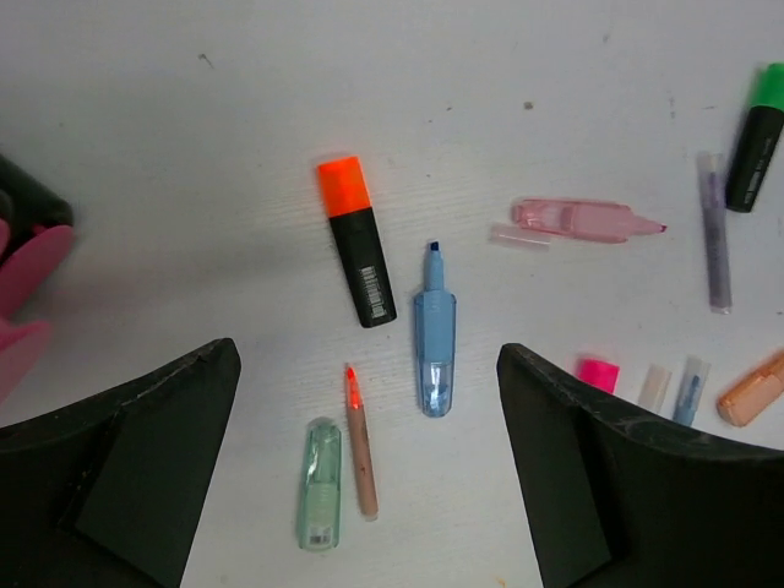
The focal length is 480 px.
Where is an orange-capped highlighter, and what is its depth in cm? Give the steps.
Pixel: (355, 239)
Endpoints: (336, 160), (377, 326)
Span in the image = √((377 - 336)² + (326 - 160)²) = 171 px
Physical span ≈ 10.5 cm
Distance from the camera = focal length × physical span / span in the image = 480 × 10.5 / 171 = 29.5 cm
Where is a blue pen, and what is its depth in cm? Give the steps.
Pixel: (434, 331)
Endpoints: (434, 241), (434, 417)
Span in the image = 417 - 241 = 176 px
Physical span ≈ 11.7 cm
Distance from the camera = focal length × physical span / span in the image = 480 × 11.7 / 176 = 31.9 cm
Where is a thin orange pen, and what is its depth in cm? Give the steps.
Pixel: (359, 441)
Endpoints: (348, 364), (370, 518)
Span in the image = √((370 - 348)² + (518 - 364)²) = 156 px
Physical span ≈ 10.8 cm
Distance from the camera = focal length × physical span / span in the image = 480 × 10.8 / 156 = 33.2 cm
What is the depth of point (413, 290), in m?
0.320
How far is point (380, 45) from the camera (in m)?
0.299
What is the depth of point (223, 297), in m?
0.298
